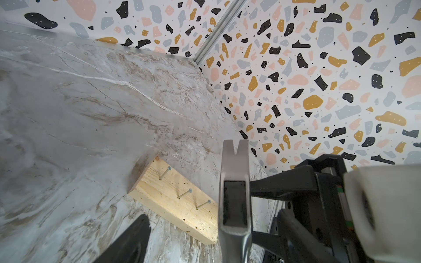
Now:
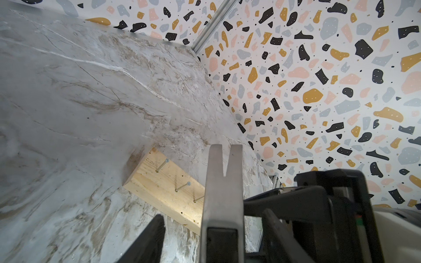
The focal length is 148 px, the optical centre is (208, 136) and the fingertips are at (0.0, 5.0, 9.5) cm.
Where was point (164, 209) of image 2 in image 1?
[167, 216]
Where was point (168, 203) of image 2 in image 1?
[170, 209]
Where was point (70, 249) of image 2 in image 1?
[78, 254]
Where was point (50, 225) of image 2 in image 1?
[61, 231]
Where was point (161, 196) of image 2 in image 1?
[164, 203]
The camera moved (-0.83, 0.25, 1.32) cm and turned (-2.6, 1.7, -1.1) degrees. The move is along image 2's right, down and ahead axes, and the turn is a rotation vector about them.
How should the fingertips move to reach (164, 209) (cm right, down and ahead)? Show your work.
Same point in image 1: (167, 216)
Lens distortion: small
With the camera's turn undone = (167, 216) rotated by (2.6, -1.7, 1.1) degrees = (162, 207)
Disparity in x = 162 - 164 = -2 px, too small to triangulate
Depth by eye ~ 27.9 cm
Right of the camera ~ -8.2 cm
Down from the camera ~ 12.7 cm
From the fingertips = (right, down, depth) - fingertips = (-8.2, 12.7, 27.9) - (0.0, 5.0, 9.5) = (-8.2, 7.7, 18.4) cm
Would the fingertips close on that exact spot? no
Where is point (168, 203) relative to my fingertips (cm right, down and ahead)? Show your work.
Same point in image 1: (170, 209)
Lens distortion: small
With the camera's turn undone = (170, 209) rotated by (2.6, -1.7, 1.1) degrees = (165, 201)
Disparity in x = 165 - 168 = -3 px, too small to triangulate
Depth by eye ~ 26.9 cm
Right of the camera ~ -7.2 cm
Down from the camera ~ 11.2 cm
From the fingertips = (right, down, depth) - fingertips = (-7.2, 11.2, 26.9) - (0.0, 5.0, 9.5) = (-7.2, 6.2, 17.4) cm
Would the fingertips close on that exact spot? no
